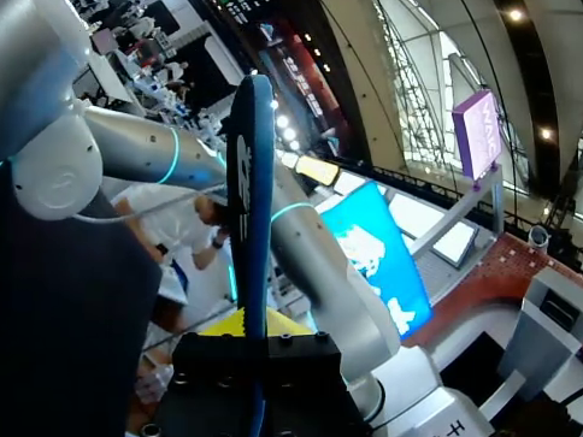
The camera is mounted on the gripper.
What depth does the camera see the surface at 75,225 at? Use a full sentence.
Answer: In this image, the depth of the surface at 75,225 is roughly 0.53 m.
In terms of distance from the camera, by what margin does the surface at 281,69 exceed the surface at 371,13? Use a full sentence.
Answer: The extra depth of the surface at 281,69 over the surface at 371,13 is 1.62 m.
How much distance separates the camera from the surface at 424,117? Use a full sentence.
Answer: From the look of it, the surface at 424,117 is 4.87 m from the camera.
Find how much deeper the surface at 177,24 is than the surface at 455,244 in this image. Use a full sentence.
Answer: The additional distance from the camera to the surface at 177,24, beyond the surface at 455,244, is 2.54 m.
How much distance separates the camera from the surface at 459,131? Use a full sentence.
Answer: From where the picture was taken, the surface at 459,131 is about 1.58 m away.
